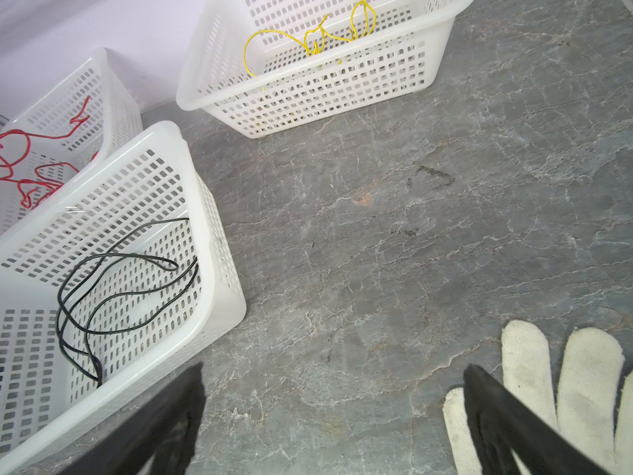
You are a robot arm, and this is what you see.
From this vantage point, how far off is the white glove at (565, 390), in cm?
=> I'd say 18.1 centimetres.
Taking 60 centimetres as the threshold, is the point at (382, 171) beyond it from the camera? Yes or no?
=> no
What's the camera depth reading for the point at (574, 268), in cm?
=> Its depth is about 20.7 centimetres.
Could you estimate how far the point at (233, 95) is from the camera, in cm?
=> Around 29.9 centimetres.
How far away does the point at (509, 375) sit from the point where this was shot, in cm?
=> That's 19.7 centimetres.
Depth estimate for the point at (471, 268), please. Give it in cm.
=> Maybe 23.7 centimetres.
